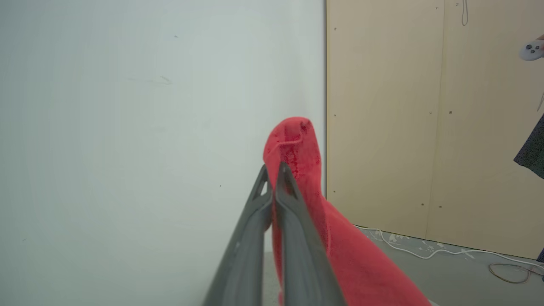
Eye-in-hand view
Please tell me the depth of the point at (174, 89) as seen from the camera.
About 48.9 cm.
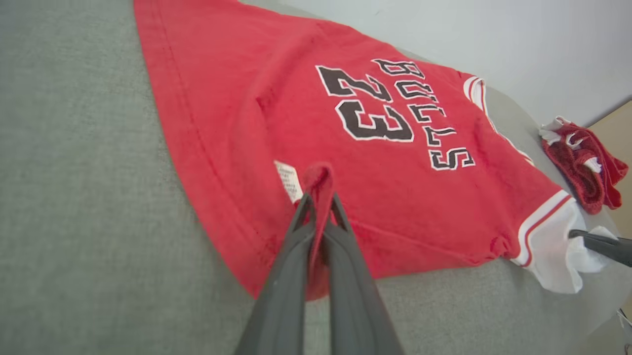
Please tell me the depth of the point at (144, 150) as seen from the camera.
About 12.2 cm.
